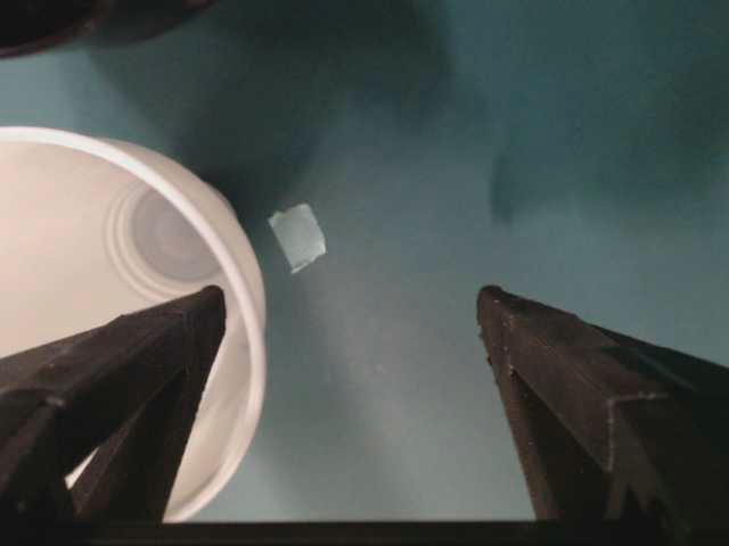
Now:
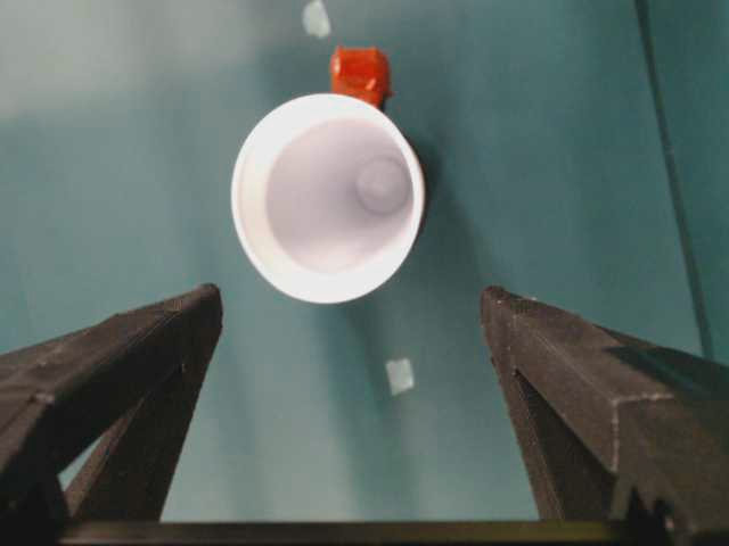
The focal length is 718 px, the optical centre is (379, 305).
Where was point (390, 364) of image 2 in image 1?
[276, 217]
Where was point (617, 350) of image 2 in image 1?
on the gripper
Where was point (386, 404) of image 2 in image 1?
[291, 293]
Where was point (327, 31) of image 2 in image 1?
out of view
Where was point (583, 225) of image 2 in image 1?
out of view
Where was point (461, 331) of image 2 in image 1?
[402, 122]
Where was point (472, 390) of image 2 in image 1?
[447, 236]
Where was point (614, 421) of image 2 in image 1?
on the gripper
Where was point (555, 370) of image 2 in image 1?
on the gripper
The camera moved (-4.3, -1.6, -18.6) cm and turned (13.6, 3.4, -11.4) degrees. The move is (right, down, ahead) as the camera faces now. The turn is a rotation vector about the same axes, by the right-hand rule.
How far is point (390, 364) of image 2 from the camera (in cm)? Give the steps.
In image 1: (276, 217)
Lens distortion: small
Without the rotation = (276, 217) rotated by (-13.6, -3.4, 11.4) degrees = (235, 364)
Shift in x = 235 - 390 = -155 px
Pixels from centre = 235 - 379 = -144 px
Depth = (focal length * move right - pixels from centre * move ahead) / shift = (718 * (-4.3) - (-144) * (-18.6)) / (-155) = (-3087.4 - 2678.4) / (-155) = -5765.8 / (-155) = 37.2 cm
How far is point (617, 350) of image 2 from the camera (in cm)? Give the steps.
In image 1: it moves with the camera, so can't triangulate
Depth ≈ 8.3 cm
